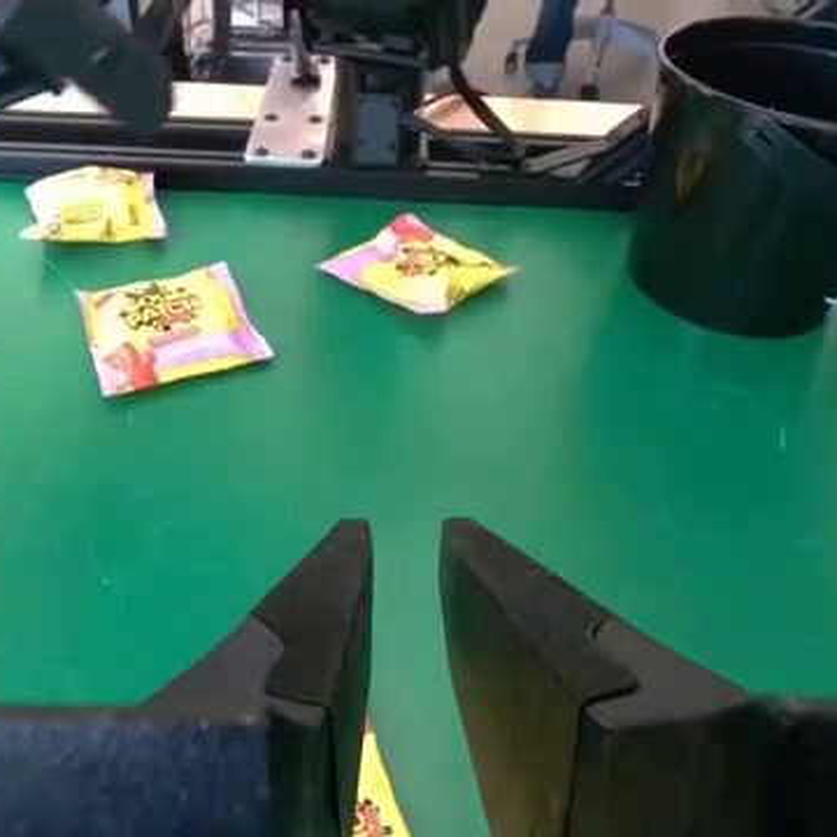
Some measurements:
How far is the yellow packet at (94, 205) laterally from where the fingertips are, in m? Left 0.156m
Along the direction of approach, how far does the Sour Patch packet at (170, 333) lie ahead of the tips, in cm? 26.5cm
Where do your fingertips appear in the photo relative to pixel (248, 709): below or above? Above
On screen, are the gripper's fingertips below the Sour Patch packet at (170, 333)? Yes
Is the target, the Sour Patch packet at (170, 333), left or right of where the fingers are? Left
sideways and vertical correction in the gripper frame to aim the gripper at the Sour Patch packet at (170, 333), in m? Left 0.096m; down 0.028m
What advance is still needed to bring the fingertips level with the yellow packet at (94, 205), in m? 0.354m
